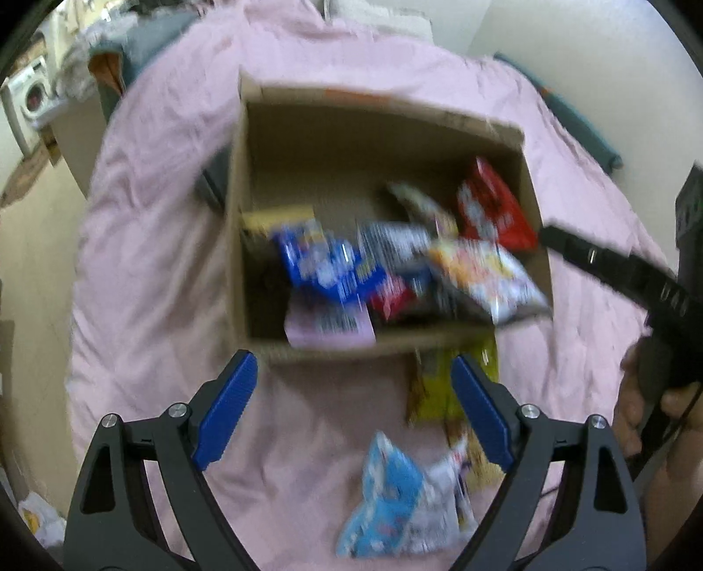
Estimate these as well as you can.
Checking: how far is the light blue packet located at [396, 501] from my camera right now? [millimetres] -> Roughly 135 millimetres from the viewpoint.
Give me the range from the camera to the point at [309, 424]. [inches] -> 7.8 inches from the camera.
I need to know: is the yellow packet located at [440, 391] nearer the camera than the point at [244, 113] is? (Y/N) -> N
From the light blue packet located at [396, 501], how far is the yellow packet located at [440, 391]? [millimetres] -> The distance is about 103 millimetres.
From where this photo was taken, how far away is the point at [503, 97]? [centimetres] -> Maybe 69.1 centimetres.
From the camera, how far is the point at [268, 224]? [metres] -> Its depth is about 0.178 metres.
